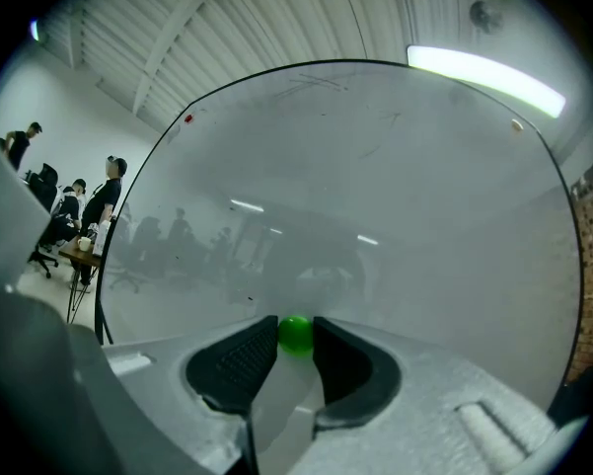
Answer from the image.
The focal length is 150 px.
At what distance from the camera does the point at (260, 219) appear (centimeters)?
12.9 centimeters
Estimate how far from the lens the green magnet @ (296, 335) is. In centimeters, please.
9.3 centimeters
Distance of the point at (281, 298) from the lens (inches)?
4.1 inches
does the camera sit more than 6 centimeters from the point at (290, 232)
yes
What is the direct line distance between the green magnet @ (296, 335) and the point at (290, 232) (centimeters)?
7.7 centimeters
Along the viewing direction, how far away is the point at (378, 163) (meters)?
0.113 meters
